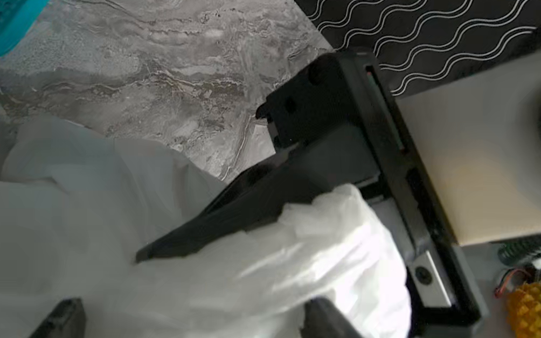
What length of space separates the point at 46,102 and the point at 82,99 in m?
0.037

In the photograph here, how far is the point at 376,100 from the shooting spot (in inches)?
5.66

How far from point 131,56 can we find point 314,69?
32.9cm

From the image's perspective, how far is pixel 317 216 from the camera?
11.2 cm

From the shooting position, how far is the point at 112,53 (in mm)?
392

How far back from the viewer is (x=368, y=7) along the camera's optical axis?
2.099 feet

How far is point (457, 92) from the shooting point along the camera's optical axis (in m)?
0.129

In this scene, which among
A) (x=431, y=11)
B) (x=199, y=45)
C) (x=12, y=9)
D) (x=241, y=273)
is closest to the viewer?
(x=241, y=273)

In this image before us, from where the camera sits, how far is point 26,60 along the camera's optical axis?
12.84 inches

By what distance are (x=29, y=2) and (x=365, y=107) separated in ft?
0.882

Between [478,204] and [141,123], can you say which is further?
[141,123]

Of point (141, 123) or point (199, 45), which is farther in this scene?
point (199, 45)

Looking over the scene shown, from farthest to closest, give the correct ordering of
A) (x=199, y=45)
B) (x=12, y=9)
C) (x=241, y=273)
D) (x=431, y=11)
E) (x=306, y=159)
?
(x=431, y=11) → (x=199, y=45) → (x=12, y=9) → (x=306, y=159) → (x=241, y=273)

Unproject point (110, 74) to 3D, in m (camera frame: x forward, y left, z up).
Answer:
(0.386, 0.187, 0.103)

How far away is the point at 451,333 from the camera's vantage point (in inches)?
6.54

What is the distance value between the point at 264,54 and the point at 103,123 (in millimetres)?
285

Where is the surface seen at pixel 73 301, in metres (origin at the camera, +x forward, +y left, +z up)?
(0.089, 0.050, -0.032)

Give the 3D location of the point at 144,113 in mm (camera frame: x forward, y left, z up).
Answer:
(405, 150, 62)

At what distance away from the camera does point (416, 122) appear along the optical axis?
0.143 m

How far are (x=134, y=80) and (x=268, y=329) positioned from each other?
369 millimetres

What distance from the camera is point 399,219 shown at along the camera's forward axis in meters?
0.136

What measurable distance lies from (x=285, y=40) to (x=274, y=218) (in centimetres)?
53.1
